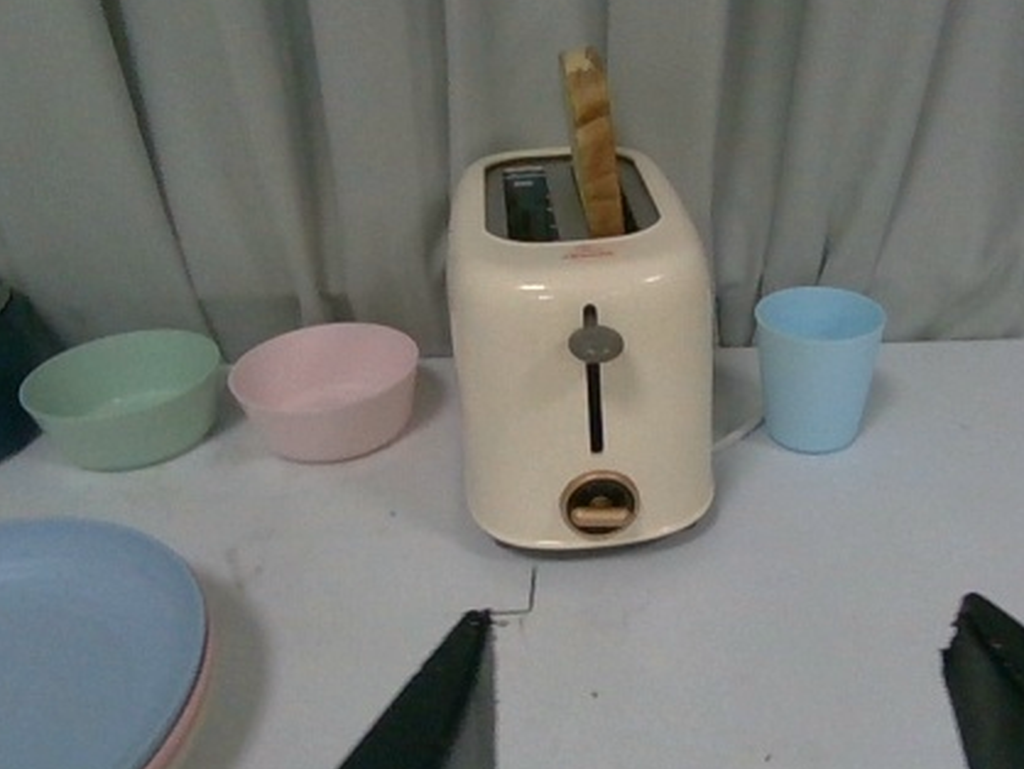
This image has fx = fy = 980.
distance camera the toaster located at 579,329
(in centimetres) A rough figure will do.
44
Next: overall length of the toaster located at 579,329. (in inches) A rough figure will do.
7
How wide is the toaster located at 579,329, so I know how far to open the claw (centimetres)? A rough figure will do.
12
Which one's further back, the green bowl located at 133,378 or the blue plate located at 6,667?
green bowl
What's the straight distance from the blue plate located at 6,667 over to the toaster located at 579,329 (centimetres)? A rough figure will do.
31
